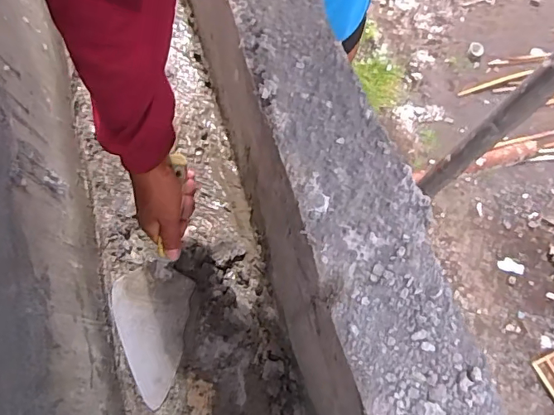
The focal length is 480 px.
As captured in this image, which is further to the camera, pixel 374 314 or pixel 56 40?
pixel 56 40

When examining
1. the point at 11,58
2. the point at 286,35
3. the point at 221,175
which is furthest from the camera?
the point at 221,175

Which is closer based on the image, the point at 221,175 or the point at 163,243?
the point at 163,243

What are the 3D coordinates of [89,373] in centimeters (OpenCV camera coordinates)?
(-20.1, 17.8, 50.1)

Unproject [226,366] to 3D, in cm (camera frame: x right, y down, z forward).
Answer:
(-6.6, 20.7, 62.5)

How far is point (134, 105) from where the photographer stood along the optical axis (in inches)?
17.86

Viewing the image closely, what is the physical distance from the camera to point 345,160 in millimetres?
409

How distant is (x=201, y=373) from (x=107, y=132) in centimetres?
33.2

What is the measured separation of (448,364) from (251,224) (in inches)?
14.11

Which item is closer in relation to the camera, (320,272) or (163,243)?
(320,272)

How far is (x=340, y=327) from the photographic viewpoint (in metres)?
0.365

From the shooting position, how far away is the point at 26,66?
0.575 meters

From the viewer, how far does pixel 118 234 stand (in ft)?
2.215

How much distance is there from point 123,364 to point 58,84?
0.409 m

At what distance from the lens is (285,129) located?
0.411 metres

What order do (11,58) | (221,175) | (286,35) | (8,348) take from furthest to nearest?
(221,175), (11,58), (286,35), (8,348)

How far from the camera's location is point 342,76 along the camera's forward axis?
43.6 cm

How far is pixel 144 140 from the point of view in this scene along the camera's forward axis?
47.7cm

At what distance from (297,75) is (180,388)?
421 millimetres

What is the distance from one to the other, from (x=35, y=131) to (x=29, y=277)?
20.4cm

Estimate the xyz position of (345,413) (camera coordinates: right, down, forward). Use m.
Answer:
(0.056, 0.170, 0.405)

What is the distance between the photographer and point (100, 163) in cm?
70.5

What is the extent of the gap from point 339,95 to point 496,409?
0.271 m
